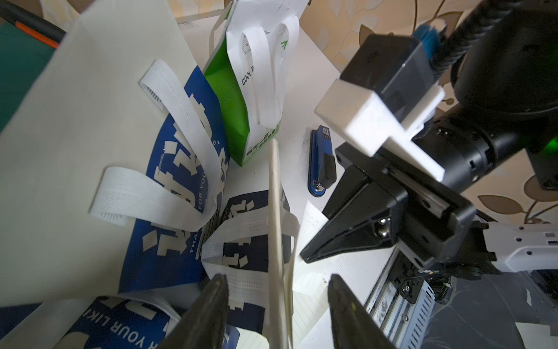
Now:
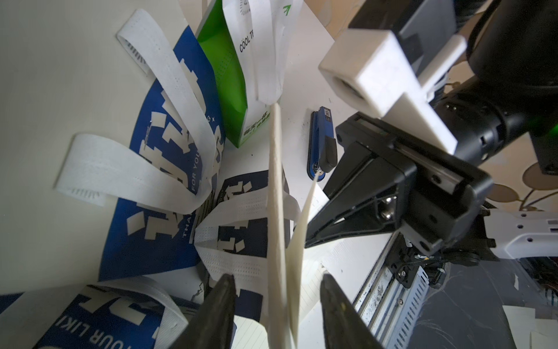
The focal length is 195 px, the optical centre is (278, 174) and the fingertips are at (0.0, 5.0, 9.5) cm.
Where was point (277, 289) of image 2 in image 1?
[275, 298]
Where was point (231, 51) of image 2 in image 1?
[234, 82]
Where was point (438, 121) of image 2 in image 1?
[424, 154]
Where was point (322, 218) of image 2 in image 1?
[322, 237]
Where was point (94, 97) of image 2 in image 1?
[120, 134]
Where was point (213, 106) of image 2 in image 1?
[218, 131]
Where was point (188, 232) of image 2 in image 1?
[195, 248]
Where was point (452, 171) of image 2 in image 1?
[440, 197]
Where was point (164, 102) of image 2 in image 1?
[176, 132]
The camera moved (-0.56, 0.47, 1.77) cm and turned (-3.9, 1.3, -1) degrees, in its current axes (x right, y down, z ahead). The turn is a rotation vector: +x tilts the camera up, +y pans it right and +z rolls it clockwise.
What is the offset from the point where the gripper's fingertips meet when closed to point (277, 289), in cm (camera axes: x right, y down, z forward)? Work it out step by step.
Same point in image 1: (275, 298)
Lens distortion: small
Without the rotation = (275, 298) rotated by (3.9, -1.3, 1) degrees = (269, 280)
Disparity in y = 280 - 289 = -9 px, too small to triangulate
Depth by eye ≈ 9.4 cm
Right of the camera ≈ 0.0 cm
Down from the camera ≈ 5.3 cm
Offset = (right, down, depth) - fingertips = (0.0, 5.3, 9.4) - (0.0, 5.0, 9.5) = (0.0, 0.3, -0.1) cm
Between the fingers? yes
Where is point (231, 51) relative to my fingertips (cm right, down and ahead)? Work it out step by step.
Same point in image 1: (234, 82)
Lens distortion: small
Without the rotation = (234, 82) rotated by (3.9, -1.3, 1) degrees = (229, 64)
Disparity in y = 64 - 51 = 13 px
Pixels from centre = 64 - 174 = -110 px
Depth = (focal length × move down - pixels from centre × move ahead) / disparity = (195 × 0.47 - (-110) × 1.77) / 13 = (91.65 - (-194.7)) / 13 = 286.35 / 13 = 22.0 cm
Right of the camera ≈ -5.3 cm
Down from the camera ≈ -13.0 cm
Offset = (right, down, depth) - fingertips = (-5.3, -13.0, 22.0) - (0.0, 5.0, 9.5) = (-5.3, -18.0, 12.5) cm
Between the fingers? no
